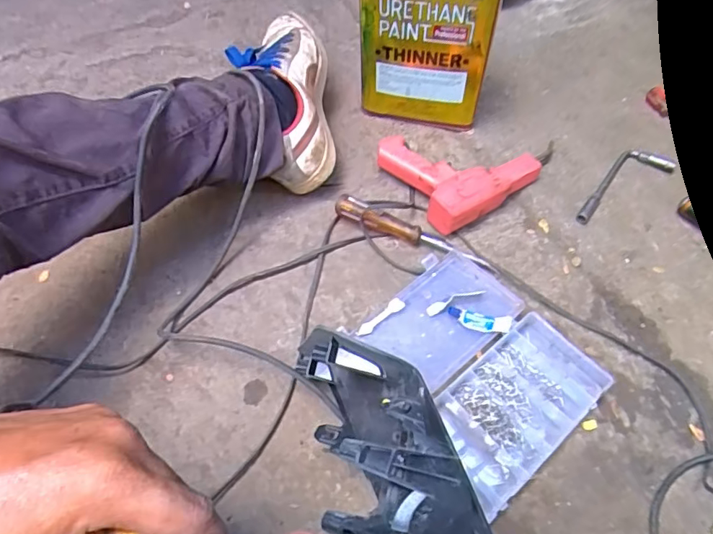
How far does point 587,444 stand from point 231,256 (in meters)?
0.429

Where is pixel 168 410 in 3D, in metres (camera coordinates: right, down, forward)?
(-0.181, 0.138, 0.514)

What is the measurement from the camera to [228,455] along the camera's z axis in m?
0.488

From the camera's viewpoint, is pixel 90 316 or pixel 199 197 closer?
pixel 90 316

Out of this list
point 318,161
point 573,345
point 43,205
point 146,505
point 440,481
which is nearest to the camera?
point 146,505

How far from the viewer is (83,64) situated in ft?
2.694

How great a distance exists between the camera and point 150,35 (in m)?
0.855

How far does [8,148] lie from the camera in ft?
1.347

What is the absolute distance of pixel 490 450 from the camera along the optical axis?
49.3 centimetres

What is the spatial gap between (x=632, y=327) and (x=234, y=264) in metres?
0.458

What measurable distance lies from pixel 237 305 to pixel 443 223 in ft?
0.826

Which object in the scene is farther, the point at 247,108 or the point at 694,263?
the point at 694,263

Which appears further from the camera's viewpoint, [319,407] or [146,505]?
[319,407]

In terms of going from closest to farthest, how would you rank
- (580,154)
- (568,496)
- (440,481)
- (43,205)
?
(440,481), (43,205), (568,496), (580,154)

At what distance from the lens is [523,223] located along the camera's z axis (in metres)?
0.658

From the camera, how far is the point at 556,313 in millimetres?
582

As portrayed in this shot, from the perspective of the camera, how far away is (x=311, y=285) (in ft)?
1.956

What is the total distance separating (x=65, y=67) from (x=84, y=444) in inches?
30.55

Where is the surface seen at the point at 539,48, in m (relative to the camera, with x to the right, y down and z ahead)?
(0.309, -0.368, 0.863)

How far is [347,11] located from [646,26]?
0.542m

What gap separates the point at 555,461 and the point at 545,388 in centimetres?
7.1

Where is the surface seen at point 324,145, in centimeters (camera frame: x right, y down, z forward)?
(-3.9, -14.6, 62.9)

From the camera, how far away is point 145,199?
1.695 feet
